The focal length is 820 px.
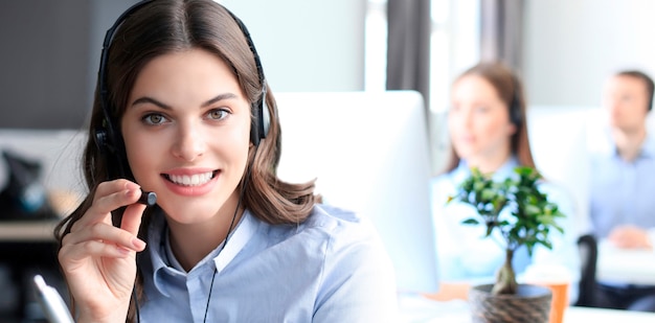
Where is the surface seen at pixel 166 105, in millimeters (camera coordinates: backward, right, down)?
(-1101, -216, -76)

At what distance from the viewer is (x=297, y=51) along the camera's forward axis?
2062mm

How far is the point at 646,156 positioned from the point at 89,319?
3.13 m

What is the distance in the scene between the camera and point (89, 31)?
13.9 ft

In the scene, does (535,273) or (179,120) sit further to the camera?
(535,273)

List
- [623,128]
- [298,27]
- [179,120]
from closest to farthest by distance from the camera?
[179,120] < [298,27] < [623,128]

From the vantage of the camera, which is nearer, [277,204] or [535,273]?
[277,204]

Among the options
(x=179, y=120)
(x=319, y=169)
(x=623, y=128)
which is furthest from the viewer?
(x=623, y=128)

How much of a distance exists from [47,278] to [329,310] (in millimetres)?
3096

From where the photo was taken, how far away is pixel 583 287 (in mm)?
2910

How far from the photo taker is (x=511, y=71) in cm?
274

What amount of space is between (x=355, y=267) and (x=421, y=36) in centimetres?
310

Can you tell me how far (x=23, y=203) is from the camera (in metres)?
3.38

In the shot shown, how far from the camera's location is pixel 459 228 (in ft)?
7.97

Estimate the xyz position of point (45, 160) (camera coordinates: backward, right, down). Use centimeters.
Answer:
(-352, -121, 0)

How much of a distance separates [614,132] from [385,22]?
3.96 feet

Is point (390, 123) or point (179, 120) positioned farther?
point (390, 123)

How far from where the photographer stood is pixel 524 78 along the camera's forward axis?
5746 mm

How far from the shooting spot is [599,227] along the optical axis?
152 inches

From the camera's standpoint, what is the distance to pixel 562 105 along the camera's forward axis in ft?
18.7

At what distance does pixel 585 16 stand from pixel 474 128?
3.21 meters

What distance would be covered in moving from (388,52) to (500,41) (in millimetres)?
1522

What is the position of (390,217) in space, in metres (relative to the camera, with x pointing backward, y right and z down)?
(-1.43, 0.11, 0.10)
